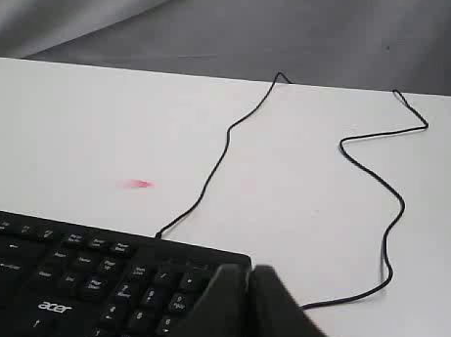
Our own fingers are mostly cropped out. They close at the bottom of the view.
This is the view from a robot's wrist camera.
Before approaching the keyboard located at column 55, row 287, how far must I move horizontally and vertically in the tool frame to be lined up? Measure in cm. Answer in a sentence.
Aligning the claw with the keyboard located at column 55, row 287 in the end effector's frame takes 12.4 centimeters left and 10.2 centimeters down.
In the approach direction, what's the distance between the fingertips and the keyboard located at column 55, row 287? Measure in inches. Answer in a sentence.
The approach depth from the fingertips to the keyboard located at column 55, row 287 is about 7.3 inches.
